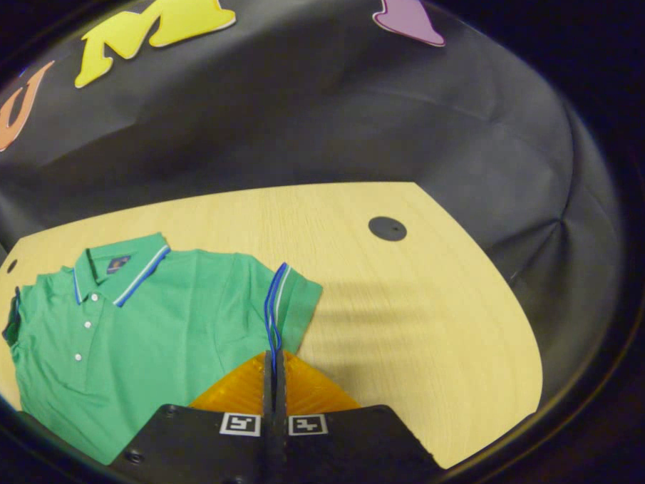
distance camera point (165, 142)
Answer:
Approx. 11.6 inches.
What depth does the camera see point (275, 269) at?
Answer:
Approx. 8.9 inches.
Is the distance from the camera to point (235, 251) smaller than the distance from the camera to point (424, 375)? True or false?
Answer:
False.
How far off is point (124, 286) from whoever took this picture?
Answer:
Approx. 6.9 inches.
